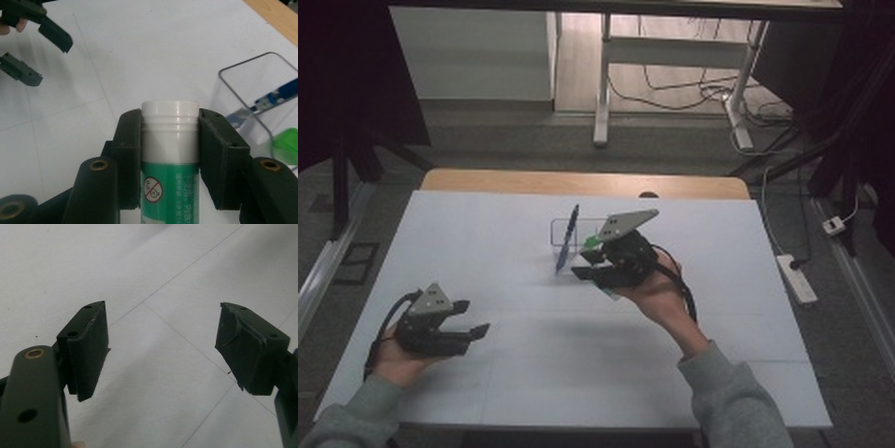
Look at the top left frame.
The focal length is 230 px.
1. What is the distance between the glue stick seen at (x=169, y=147) and the spot at (x=198, y=97), measured point to point (cm)? A rough figure will do. Digits only.
22
2. Please report the distance between the lens and the spot at (x=101, y=101). (Unit: cm) A rough figure will do. Digits only.
29
3. How far does the camera sit from the spot at (x=25, y=116) (cm)? A rough figure will do. Digits only.
27
4. closer to camera: the glue stick seen at (x=169, y=147) or the spot at (x=108, y=97)?
glue stick seen at (x=169, y=147)
